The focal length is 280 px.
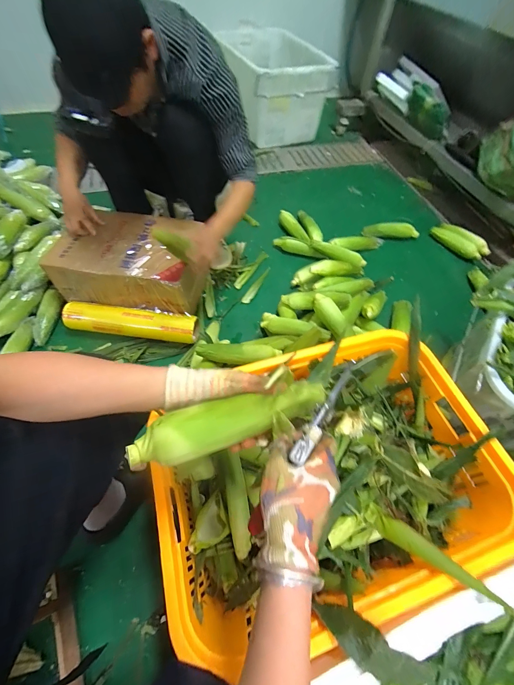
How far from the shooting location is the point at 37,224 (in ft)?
3.507

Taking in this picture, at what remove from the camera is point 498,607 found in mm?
377

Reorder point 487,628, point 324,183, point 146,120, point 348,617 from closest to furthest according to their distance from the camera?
point 348,617 < point 487,628 < point 146,120 < point 324,183

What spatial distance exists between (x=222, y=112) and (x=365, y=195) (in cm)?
95.7

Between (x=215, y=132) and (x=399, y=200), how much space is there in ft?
3.352

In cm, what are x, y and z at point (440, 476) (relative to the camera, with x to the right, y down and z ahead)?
(35.6, 25.9, 54.7)

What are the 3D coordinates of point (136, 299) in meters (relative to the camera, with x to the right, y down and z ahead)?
(-0.389, -0.138, 0.910)

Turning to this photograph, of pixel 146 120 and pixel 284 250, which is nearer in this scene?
pixel 146 120

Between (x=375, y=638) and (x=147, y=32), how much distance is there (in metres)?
1.099

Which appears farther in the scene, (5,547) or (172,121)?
(172,121)

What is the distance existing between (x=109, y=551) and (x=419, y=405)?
30.10 inches

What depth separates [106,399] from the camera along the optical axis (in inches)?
13.07

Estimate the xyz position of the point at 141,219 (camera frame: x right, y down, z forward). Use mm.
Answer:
(-398, -425, 974)

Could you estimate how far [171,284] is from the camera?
82.5 cm

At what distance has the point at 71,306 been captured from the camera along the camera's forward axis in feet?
2.966

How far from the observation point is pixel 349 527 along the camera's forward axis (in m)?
0.467

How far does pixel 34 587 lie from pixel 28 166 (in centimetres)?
169.9

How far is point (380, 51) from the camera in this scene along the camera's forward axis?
5.399ft

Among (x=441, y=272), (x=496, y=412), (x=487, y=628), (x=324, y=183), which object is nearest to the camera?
(x=487, y=628)

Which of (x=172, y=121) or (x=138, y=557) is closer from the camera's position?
(x=138, y=557)

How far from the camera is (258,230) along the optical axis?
1.305 meters

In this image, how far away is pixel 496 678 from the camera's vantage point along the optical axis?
0.472m

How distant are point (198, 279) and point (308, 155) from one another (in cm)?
124.6
